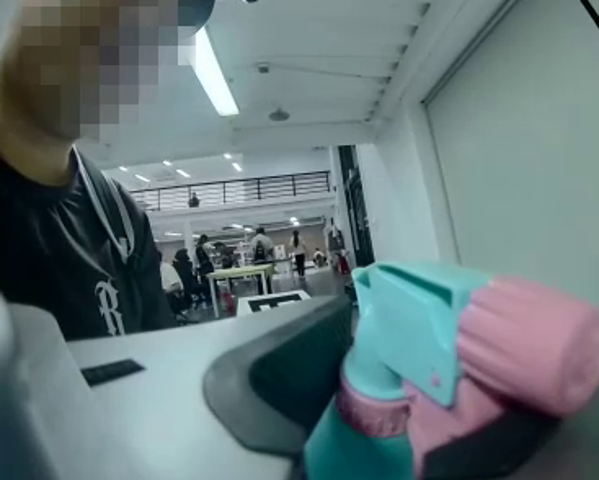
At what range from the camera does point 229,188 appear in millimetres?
5226

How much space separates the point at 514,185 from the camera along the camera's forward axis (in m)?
1.175

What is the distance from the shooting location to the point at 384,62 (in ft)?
6.054

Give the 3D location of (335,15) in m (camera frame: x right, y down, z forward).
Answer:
(0.141, -1.615, 1.335)

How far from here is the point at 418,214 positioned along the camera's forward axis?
237.3 centimetres

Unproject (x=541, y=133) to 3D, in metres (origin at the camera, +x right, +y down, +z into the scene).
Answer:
(1.340, -0.550, 0.848)

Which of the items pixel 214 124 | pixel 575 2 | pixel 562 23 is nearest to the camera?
pixel 575 2

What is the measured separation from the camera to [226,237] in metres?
5.449

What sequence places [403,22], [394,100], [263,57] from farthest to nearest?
[394,100], [263,57], [403,22]

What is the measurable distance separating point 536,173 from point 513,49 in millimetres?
832

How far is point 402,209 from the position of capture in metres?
2.783

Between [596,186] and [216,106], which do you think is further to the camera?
[216,106]

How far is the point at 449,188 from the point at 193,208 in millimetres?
4896

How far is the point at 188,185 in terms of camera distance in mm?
5331

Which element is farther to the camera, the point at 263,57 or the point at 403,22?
the point at 263,57

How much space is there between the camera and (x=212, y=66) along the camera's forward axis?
1.474m

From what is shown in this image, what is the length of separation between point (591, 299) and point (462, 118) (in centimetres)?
163.2

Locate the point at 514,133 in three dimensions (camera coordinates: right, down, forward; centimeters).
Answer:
(133.0, -62.8, 104.1)

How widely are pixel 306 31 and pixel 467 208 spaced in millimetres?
2027

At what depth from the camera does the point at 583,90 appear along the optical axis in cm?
49.6

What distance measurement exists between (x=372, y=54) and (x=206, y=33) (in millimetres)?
1442

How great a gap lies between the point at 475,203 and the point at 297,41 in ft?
6.649

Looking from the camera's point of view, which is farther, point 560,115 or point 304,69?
point 304,69
